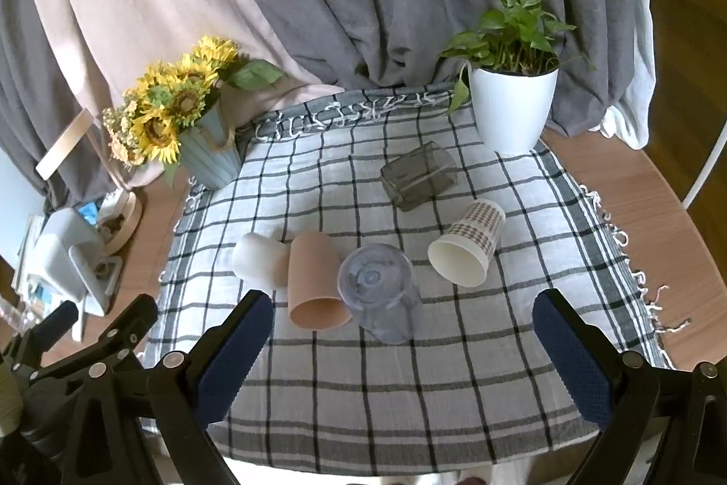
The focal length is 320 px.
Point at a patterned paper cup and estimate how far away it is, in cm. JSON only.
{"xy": [462, 252], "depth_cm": 32.9}
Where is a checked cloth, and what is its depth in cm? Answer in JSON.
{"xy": [476, 392], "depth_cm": 27.7}
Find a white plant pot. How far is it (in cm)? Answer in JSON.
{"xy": [510, 106], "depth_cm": 41.7}
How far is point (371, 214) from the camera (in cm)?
45.4
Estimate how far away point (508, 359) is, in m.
0.294
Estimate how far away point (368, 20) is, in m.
0.484
